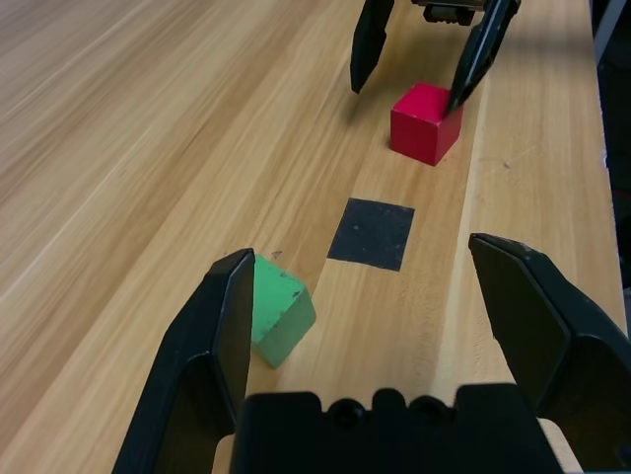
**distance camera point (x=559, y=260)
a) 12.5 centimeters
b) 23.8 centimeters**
b

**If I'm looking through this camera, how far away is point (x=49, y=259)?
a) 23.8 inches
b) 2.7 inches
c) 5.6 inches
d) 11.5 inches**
d

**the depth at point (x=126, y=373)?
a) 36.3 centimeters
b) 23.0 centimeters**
b

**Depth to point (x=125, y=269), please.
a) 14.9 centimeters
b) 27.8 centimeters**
b

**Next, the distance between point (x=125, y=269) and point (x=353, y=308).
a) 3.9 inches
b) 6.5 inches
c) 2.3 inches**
b

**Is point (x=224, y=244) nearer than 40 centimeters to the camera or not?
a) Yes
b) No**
a

